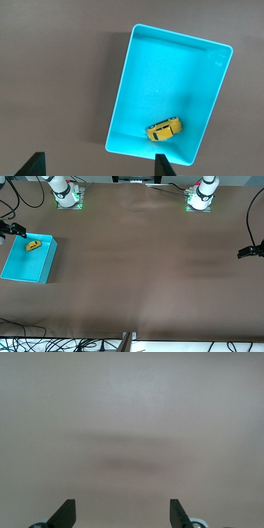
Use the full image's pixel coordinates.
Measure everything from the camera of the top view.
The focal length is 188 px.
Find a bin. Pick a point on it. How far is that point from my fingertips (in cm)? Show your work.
Where the fingertips would meet: pixel (101, 157), depth ~ 16.4 cm
Bin: pixel (125, 98), depth ~ 55.1 cm
Forward = object depth - fingertip depth = 55.1 - 16.4 = 38.7 cm
Right of the fingertips ~ 4.4 cm
Down from the fingertips ~ -3.3 cm
Straight-line distance = sqrt(forward**2 + right**2 + down**2) = sqrt(38.7**2 + 4.4**2 + (-3.3)**2) = 39.1 cm
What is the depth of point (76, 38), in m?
0.507
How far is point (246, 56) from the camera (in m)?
0.531
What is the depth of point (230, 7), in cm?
49.9
